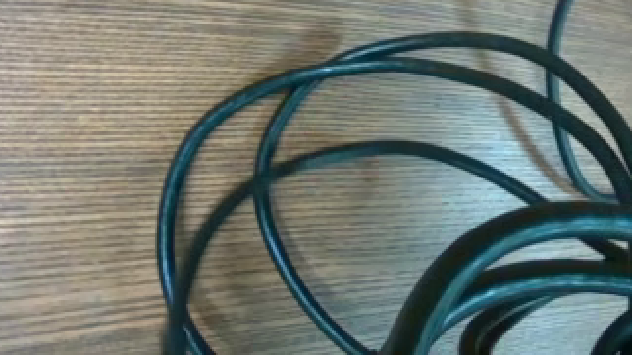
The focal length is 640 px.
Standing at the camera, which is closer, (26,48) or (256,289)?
(26,48)

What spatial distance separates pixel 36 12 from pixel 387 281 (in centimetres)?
15.9

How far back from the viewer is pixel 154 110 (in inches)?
8.56

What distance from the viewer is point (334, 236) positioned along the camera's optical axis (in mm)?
249

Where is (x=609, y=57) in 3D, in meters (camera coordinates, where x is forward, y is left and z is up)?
(0.304, -0.147, 0.060)

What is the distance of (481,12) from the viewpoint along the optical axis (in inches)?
10.61

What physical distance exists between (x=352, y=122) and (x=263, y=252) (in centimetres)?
6.0

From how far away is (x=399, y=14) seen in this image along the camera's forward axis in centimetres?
25.3

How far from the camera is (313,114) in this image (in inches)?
9.49

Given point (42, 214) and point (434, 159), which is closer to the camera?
point (42, 214)

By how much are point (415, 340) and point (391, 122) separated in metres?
0.174

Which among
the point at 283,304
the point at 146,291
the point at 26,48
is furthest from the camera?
the point at 283,304

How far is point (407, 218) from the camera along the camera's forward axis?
0.860ft

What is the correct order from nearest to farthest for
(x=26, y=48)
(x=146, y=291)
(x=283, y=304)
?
(x=26, y=48) → (x=146, y=291) → (x=283, y=304)

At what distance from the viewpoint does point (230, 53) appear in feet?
0.743

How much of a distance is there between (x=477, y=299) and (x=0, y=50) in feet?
0.540

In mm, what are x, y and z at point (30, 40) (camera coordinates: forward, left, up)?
(201, 86, 42)

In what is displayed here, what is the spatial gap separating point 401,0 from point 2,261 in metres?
0.169

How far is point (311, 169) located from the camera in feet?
0.795

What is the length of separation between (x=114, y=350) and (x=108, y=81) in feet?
0.290

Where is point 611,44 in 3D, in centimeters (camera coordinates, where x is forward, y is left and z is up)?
(30.4, -14.8, 6.7)

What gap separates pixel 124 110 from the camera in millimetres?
214
